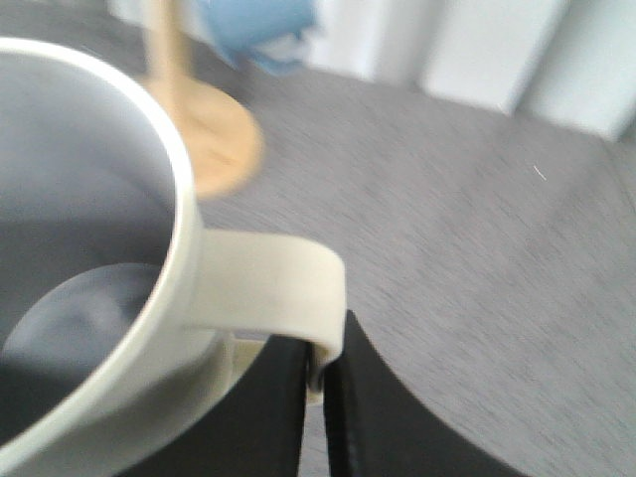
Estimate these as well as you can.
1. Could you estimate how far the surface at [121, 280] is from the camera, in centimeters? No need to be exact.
16 cm
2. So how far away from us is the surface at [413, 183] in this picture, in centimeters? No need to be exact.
42 cm
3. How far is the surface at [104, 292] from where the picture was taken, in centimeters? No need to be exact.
16 cm
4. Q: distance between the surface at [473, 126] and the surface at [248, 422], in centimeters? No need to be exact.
47 cm
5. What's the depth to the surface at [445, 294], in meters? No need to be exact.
0.35 m
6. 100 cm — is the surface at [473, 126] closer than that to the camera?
Yep
